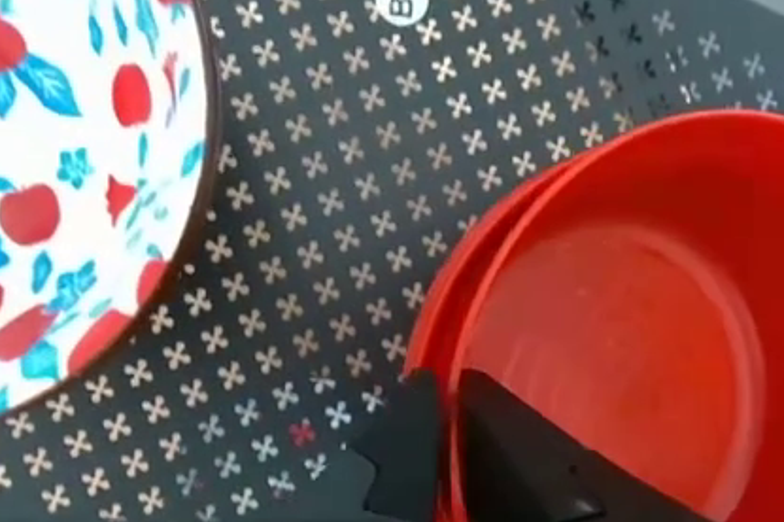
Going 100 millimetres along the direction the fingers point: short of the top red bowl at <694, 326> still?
no
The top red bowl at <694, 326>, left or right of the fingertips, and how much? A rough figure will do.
Something like 0.07 metres to the right.
